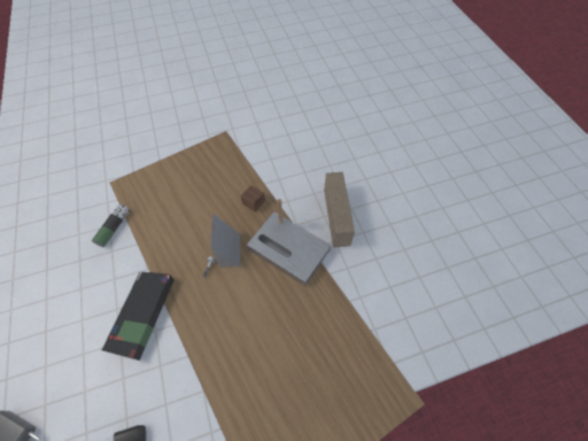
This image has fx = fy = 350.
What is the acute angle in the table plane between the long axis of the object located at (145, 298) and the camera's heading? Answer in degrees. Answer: 14
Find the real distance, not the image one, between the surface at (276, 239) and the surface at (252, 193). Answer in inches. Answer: 3.5
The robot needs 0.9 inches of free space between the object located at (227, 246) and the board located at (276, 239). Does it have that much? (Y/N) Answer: N
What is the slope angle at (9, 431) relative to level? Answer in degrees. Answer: 0
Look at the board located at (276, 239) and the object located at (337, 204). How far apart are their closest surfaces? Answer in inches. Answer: 0.3
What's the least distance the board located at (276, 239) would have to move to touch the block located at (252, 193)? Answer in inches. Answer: 1.2
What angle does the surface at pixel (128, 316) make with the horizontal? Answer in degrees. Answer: 22
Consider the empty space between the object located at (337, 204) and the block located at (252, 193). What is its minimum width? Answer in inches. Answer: 3.9
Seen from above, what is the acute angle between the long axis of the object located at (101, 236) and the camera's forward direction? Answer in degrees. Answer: 20
